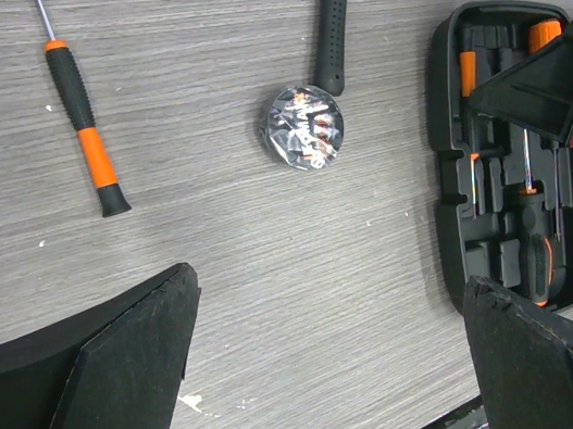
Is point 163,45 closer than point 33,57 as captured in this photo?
No

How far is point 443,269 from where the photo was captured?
0.365 meters

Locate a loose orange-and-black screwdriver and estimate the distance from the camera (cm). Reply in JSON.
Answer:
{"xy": [78, 123], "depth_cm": 26.2}

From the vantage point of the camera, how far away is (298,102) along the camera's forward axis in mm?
297

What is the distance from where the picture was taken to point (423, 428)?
0.371m

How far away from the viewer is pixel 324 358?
0.332m

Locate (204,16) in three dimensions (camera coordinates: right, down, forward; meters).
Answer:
(-0.048, -0.120, 0.294)

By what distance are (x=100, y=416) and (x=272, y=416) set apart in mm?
250

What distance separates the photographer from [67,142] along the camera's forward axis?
0.886 feet

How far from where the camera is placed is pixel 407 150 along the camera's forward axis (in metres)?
0.351

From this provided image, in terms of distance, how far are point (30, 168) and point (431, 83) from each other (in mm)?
267

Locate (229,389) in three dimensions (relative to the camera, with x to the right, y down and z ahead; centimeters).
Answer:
(-3.6, 11.3, 30.8)

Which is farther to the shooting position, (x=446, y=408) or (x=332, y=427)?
(x=446, y=408)

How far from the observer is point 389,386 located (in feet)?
1.157

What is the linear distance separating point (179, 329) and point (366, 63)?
0.262 metres

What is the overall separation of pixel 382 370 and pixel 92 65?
0.919 feet

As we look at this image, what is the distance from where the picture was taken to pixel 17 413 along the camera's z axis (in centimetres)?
6.8

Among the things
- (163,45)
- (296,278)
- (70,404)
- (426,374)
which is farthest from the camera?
(426,374)
